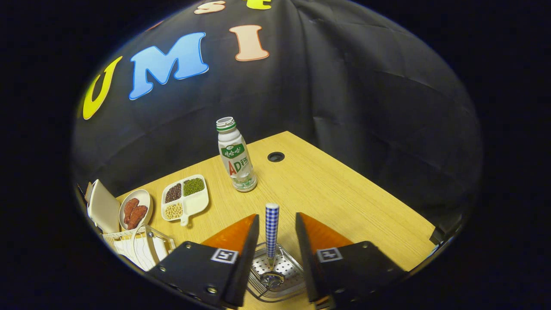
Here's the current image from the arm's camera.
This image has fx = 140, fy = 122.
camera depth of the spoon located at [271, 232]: 11.7cm
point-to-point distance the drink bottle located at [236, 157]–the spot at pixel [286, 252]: 22.7cm
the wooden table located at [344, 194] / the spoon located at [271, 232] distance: 25.2cm
